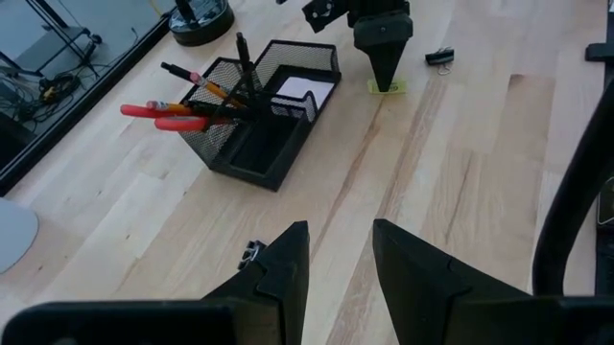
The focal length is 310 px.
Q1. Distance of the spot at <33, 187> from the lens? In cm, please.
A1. 47.0

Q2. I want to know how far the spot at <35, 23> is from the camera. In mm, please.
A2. 2591

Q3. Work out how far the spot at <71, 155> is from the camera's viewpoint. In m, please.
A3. 0.492

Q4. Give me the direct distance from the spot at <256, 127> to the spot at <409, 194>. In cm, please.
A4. 21.0

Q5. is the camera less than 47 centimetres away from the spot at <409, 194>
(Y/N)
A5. Y

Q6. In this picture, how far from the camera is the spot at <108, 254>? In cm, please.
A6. 37.3

